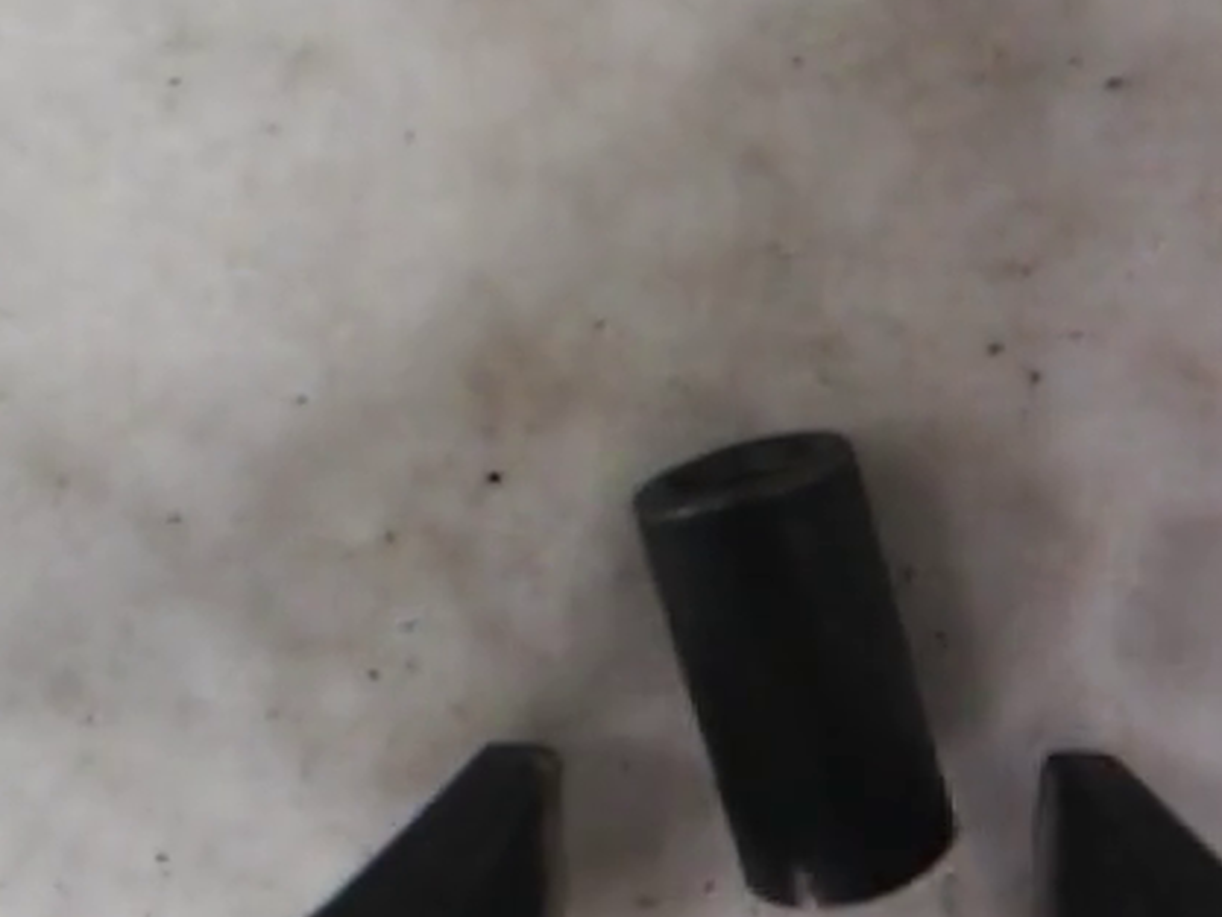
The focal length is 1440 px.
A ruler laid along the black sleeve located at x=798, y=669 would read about 0.036 metres.
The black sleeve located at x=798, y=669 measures 0.017 metres across.
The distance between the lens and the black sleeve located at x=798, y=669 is 0.107 metres.
